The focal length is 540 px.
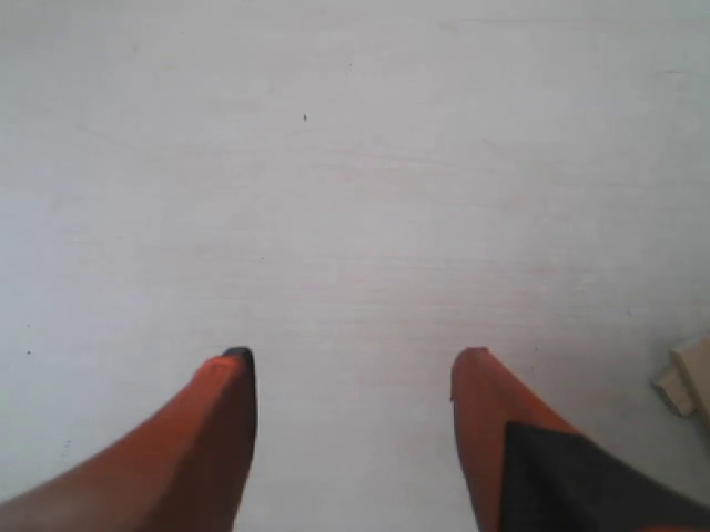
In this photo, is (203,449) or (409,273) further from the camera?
(409,273)

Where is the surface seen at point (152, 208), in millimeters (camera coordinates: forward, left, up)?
(235, 86, 14)

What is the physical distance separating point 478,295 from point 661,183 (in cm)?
10.3

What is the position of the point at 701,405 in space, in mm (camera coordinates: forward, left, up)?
(238, -150, -71)

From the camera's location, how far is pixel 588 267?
0.247m

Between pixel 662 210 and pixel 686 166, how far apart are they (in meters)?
0.025

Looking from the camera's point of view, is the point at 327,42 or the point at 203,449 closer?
the point at 203,449

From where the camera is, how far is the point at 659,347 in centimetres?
24.4

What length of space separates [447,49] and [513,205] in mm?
79

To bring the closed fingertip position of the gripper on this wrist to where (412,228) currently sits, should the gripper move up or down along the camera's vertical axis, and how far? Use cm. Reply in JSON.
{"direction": "up", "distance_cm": 3.8}

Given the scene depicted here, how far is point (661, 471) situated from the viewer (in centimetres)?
23.7

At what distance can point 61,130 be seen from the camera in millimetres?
237

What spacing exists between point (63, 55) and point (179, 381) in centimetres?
15.0

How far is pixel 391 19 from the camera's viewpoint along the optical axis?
25.7 cm

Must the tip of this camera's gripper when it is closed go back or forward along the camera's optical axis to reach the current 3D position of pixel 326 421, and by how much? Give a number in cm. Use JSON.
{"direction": "forward", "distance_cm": 10.9}

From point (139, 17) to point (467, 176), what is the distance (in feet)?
0.537

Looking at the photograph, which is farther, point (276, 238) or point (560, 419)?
point (276, 238)

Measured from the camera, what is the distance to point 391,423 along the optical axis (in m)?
0.230

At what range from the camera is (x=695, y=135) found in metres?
0.263

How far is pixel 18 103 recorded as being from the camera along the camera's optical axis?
23.6cm

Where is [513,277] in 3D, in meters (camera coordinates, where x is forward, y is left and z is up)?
(0.243, -0.071, -0.016)

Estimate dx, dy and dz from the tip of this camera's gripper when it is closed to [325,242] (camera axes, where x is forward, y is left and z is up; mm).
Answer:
(120, 14, 32)

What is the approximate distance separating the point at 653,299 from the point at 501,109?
0.110m

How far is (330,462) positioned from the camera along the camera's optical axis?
0.743ft

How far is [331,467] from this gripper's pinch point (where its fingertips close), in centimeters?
12.3
